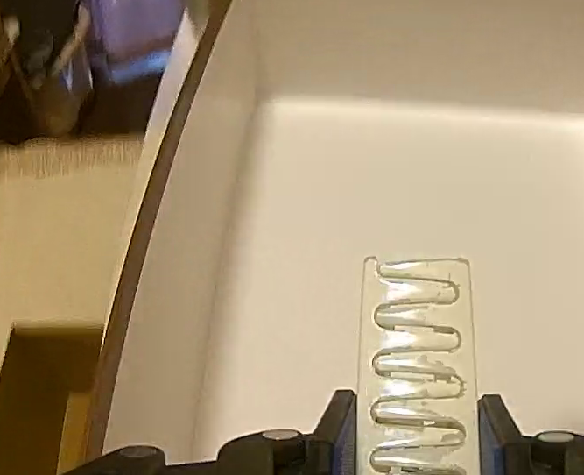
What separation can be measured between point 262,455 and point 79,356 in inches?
19.48

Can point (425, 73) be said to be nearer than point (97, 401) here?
No

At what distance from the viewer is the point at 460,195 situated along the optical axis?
1.255 feet

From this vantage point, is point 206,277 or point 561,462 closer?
point 561,462

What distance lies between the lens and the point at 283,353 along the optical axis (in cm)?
32.7

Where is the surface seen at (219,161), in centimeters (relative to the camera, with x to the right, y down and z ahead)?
(-4.0, -4.0, 35.0)

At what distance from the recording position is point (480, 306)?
0.34 meters

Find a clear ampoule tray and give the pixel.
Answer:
(416, 419)

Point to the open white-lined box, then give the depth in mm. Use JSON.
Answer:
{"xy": [420, 182], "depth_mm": 390}

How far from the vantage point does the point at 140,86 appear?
1676 mm

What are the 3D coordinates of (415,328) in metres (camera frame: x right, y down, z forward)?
(0.028, 0.021, 0.149)

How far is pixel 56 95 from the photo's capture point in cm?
140.5

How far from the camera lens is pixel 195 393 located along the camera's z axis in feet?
0.99

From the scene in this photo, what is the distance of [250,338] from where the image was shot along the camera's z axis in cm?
33.4

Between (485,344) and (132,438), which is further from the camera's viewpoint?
(485,344)

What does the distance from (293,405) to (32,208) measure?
0.58 meters

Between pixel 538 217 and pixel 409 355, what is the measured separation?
0.840 ft

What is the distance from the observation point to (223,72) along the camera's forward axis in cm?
33.7

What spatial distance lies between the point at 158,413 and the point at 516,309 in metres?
0.19
